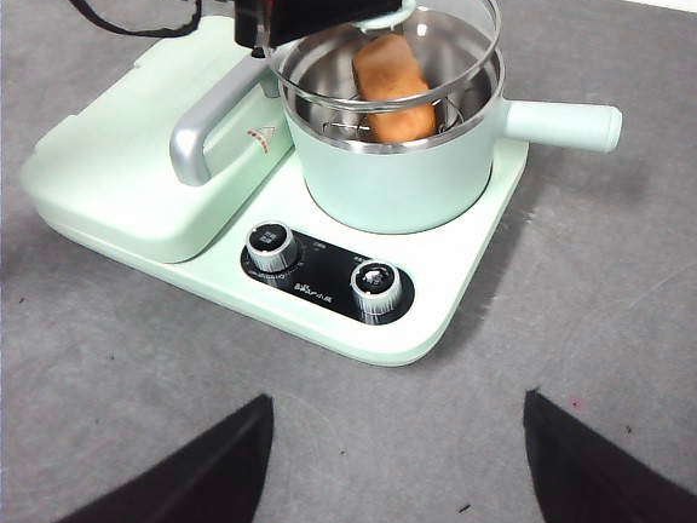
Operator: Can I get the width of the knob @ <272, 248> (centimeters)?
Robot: 3.2
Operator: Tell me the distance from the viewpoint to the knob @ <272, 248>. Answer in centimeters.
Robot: 37.8
